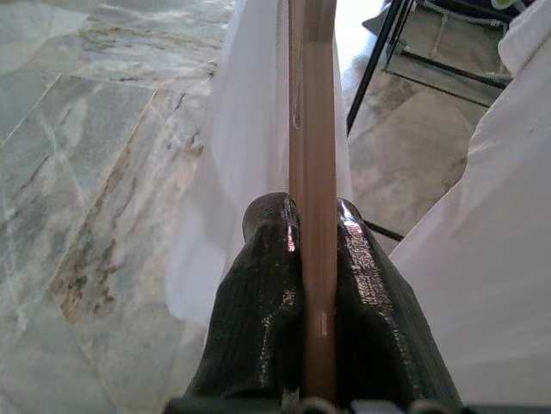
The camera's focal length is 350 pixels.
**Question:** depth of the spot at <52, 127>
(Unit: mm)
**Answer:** 1025

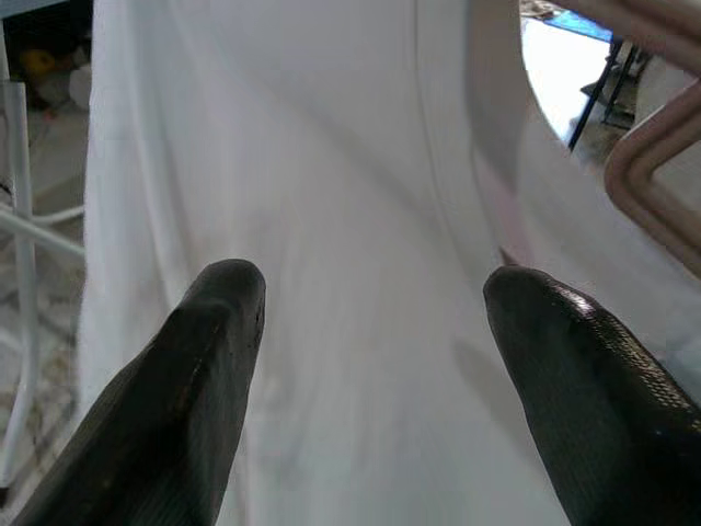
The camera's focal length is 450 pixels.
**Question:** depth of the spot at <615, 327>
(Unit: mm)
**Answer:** 72

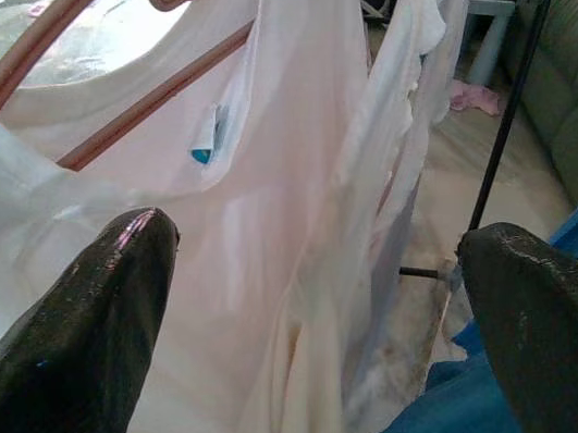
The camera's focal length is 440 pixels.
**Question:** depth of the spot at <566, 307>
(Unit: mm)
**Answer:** 70

